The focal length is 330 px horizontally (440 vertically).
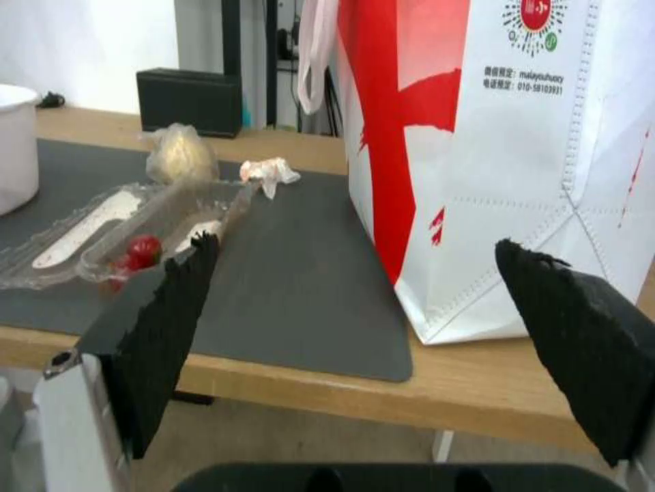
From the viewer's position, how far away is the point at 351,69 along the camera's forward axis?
0.306 metres

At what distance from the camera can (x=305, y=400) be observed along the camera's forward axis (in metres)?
0.255

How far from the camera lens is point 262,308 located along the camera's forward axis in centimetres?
31.4

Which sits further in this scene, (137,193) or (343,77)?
(137,193)

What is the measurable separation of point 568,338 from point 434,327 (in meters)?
0.189

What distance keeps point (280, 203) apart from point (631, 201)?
0.385 metres

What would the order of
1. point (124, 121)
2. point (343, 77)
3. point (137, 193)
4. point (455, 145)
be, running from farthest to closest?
point (124, 121) > point (137, 193) > point (343, 77) > point (455, 145)

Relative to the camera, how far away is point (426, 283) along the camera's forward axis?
26.8 cm

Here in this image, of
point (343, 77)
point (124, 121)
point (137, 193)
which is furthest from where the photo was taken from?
point (124, 121)

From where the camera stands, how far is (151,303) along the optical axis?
0.089 meters

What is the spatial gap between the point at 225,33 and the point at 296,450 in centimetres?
97.7

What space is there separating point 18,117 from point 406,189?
17.59 inches

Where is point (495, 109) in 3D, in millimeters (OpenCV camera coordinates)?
(117, -73, 232)

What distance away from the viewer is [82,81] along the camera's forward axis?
0.864 m

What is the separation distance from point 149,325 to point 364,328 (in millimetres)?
231

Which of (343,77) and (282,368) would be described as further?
(343,77)

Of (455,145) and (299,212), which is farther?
(299,212)

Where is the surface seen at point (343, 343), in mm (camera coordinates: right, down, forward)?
(12, 62, 285)

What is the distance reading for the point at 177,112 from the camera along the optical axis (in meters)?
0.738

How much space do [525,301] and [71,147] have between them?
73.3cm

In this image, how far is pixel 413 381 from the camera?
0.253 meters

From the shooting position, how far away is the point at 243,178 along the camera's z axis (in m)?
0.511

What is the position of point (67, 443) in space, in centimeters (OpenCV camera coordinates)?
(-4.8, 2.7, 6.0)
